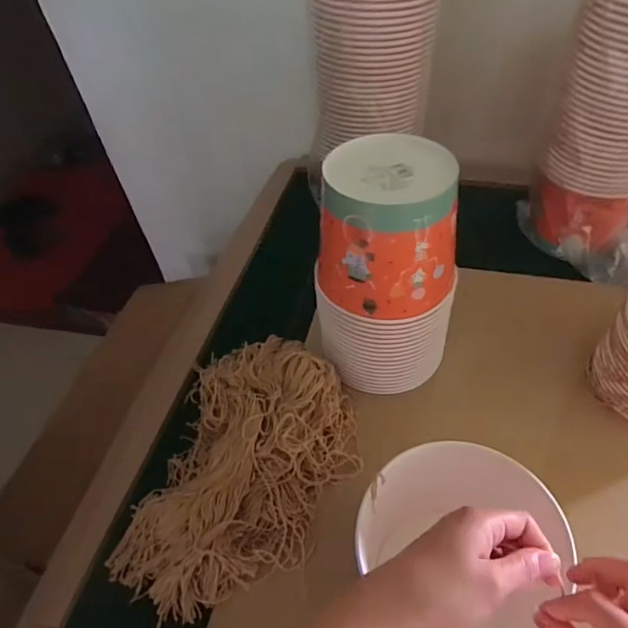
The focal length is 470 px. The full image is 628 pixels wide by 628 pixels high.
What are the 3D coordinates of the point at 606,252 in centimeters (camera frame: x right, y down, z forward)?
(43.0, -8.9, 67.2)

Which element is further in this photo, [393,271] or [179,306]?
[179,306]

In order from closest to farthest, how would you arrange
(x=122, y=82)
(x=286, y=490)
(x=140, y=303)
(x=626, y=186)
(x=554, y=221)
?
(x=286, y=490) < (x=626, y=186) < (x=554, y=221) < (x=122, y=82) < (x=140, y=303)

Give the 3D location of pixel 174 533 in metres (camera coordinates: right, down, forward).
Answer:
(-0.136, 0.218, 0.465)

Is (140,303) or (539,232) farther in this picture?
(140,303)

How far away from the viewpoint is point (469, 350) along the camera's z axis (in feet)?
2.72

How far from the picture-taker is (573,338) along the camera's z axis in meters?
0.82

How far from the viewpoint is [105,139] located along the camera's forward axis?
111.5 cm

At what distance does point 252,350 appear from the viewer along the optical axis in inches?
23.19

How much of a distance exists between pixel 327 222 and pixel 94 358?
2.748 ft

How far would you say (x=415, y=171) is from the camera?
46.6 centimetres

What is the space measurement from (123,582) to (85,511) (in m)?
0.09

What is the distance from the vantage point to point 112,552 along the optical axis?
1.653 ft

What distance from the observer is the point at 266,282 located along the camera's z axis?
0.76m

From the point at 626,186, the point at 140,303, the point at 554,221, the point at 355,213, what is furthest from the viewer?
the point at 140,303

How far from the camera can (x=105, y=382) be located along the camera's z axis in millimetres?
1056

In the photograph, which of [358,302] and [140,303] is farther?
[140,303]

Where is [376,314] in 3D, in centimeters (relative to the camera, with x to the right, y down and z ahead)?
(6.6, 0.2, 49.2)

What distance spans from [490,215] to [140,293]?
0.84 meters

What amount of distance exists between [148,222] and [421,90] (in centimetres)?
85.9

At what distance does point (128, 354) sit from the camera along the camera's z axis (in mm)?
1135

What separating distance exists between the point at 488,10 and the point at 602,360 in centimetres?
59.9

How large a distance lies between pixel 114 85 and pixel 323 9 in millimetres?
662
